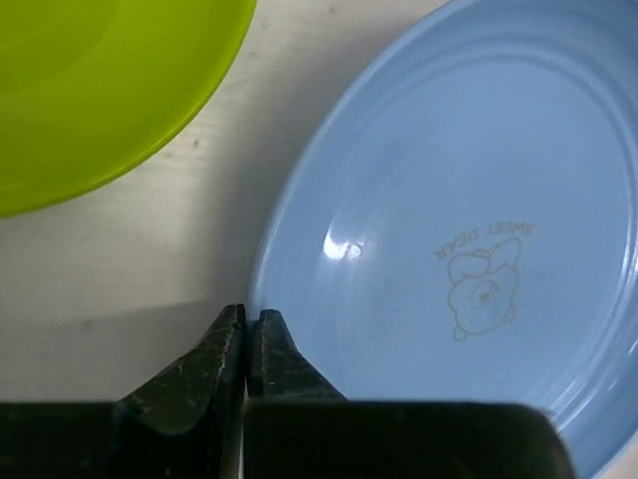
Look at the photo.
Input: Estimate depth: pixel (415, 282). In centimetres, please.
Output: Estimated at 18.0 cm.
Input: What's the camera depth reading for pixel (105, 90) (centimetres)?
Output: Estimated at 12.2 cm.
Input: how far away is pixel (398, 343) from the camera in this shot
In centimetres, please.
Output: Approximately 18.1 cm.
